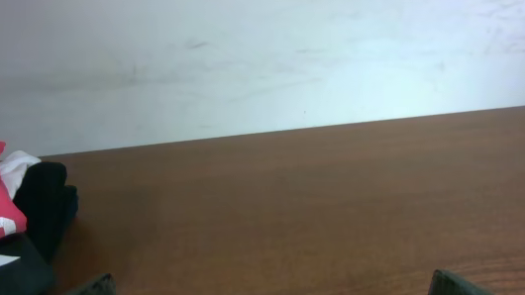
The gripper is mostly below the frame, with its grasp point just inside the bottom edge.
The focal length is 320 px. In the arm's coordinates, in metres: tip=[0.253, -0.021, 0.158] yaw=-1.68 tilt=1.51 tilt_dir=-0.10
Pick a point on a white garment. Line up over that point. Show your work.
White garment: at (13, 165)
Going straight down, the gripper lands: below the picture
Offset right in the picture ≈ -0.289 m
Offset up in the picture ≈ 0.236 m
Picture right, in the arm's axes = (cos(yaw), sin(yaw)) = (cos(-1.68), sin(-1.68)) = (-0.109, -0.994)
Picture up, in the arm's axes = (-sin(yaw), cos(yaw)) = (0.994, -0.109)
Move = offset right × picture right + offset up × picture up = -0.289 × (-0.109, -0.994) + 0.236 × (0.994, -0.109) = (0.266, 0.262) m
Target = tip + move = (0.253, -0.021) + (0.266, 0.262) = (0.519, 0.241) m
Distance to move = √(0.266² + 0.262²) = 0.373 m
Lined up already (within 0.02 m)? 0.373 ≥ 0.02, so no
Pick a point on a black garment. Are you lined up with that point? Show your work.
Black garment: at (47, 199)
Going straight down, the gripper lands: below the picture
Offset right in the picture ≈ -0.250 m
Offset up in the picture ≈ 0.212 m
Picture right, in the arm's axes = (cos(yaw), sin(yaw)) = (cos(-1.68), sin(-1.68)) = (-0.109, -0.994)
Picture up, in the arm's axes = (-sin(yaw), cos(yaw)) = (0.994, -0.109)
Move = offset right × picture right + offset up × picture up = -0.250 × (-0.109, -0.994) + 0.212 × (0.994, -0.109) = (0.238, 0.225) m
Target = tip + move = (0.253, -0.021) + (0.238, 0.225) = (0.491, 0.204) m
Distance to move = √(0.238² + 0.225²) = 0.328 m
Lined up (within 0.02 m)? 0.328 ≥ 0.02, so no
